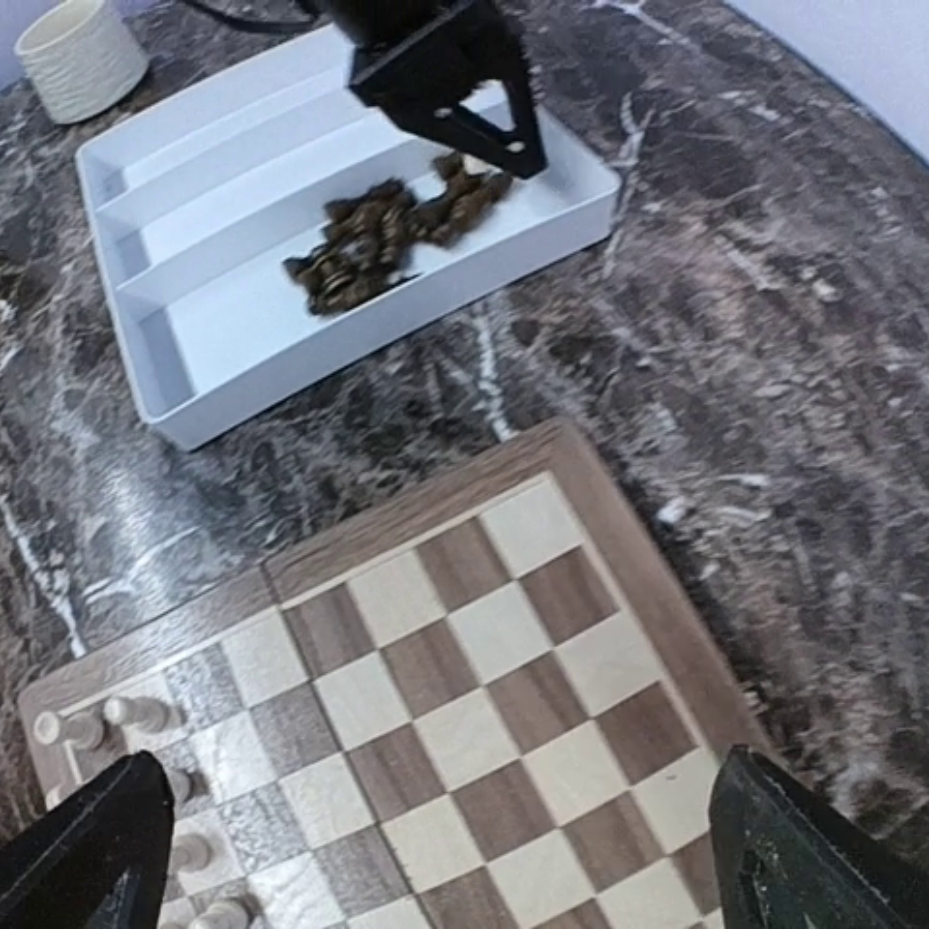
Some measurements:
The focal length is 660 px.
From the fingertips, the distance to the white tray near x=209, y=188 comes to 40.9 centimeters.
